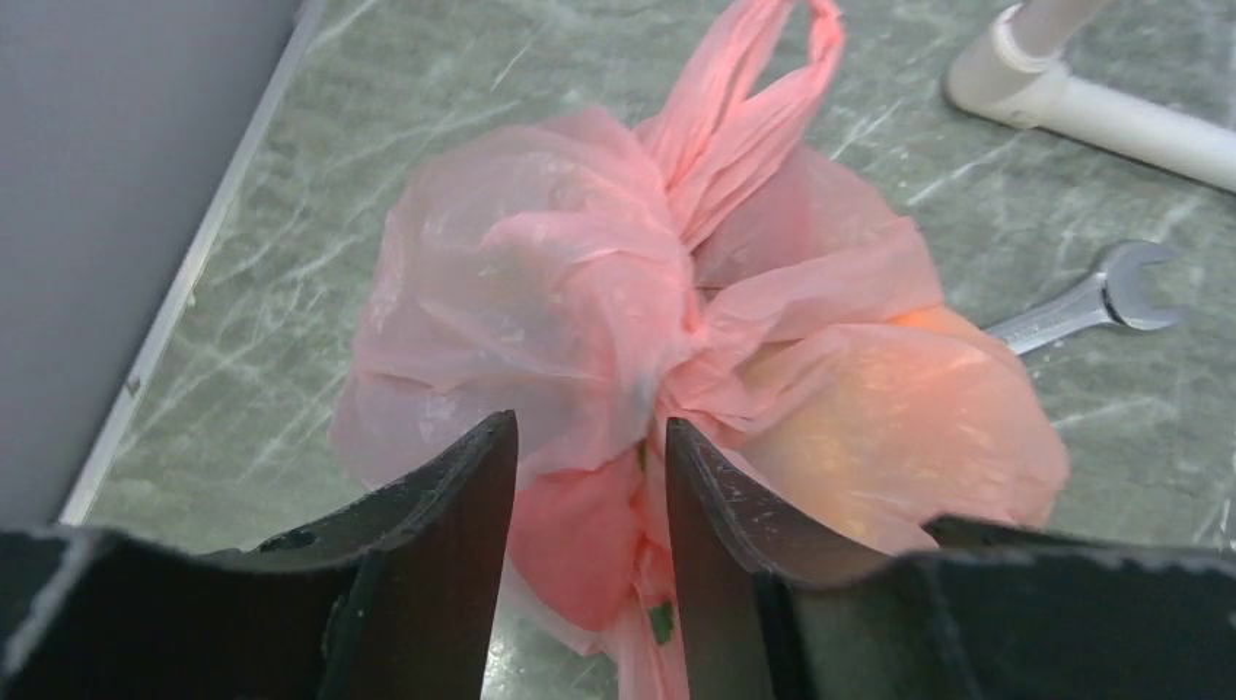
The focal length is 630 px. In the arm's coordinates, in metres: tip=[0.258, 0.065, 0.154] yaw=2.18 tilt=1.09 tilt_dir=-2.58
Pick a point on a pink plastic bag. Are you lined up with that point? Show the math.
Pink plastic bag: at (662, 270)
Where the gripper would land if it went straight down: (587, 433)
Error right in the picture ≈ 0.020 m
Error up in the picture ≈ 0.044 m
Picture right, in the arm's axes = (cos(yaw), sin(yaw)) = (cos(2.18), sin(2.18)) = (-0.572, 0.820)
Picture up, in the arm's axes = (-sin(yaw), cos(yaw)) = (-0.820, -0.572)
Move = error right × picture right + error up × picture up = 0.020 × (-0.572, 0.820) + 0.044 × (-0.820, -0.572) = (-0.048, -0.009) m
Target = tip + move = (0.258, 0.065) + (-0.048, -0.009) = (0.210, 0.056) m
Length of the move = √((-0.048)² + (-0.009)²) = 0.049 m
Lined up (within 0.02 m)? 0.049 ≥ 0.02, so no
